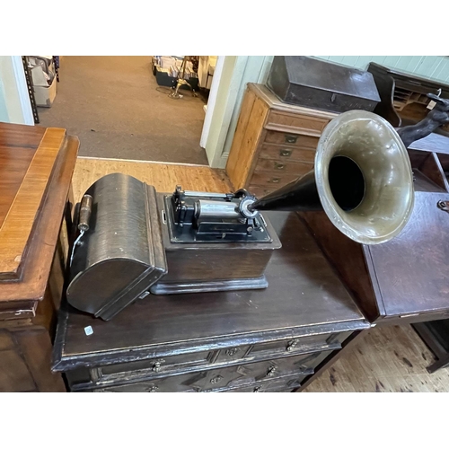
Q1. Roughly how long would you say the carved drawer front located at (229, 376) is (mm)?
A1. 577 mm.

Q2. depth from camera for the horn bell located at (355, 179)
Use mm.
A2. 763 mm.

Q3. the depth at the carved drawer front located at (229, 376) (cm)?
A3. 89.6 cm.

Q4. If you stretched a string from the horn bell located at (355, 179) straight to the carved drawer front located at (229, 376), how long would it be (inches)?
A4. 21.2 in.

